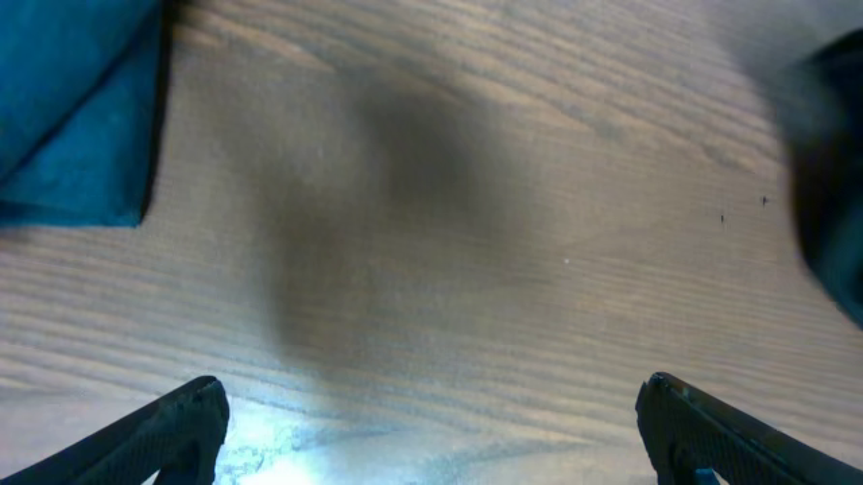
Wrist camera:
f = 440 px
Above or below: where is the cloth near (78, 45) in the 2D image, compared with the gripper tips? above
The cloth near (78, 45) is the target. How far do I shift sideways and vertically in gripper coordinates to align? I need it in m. left by 0.133 m; up by 0.067 m
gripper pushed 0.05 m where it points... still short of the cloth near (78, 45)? yep
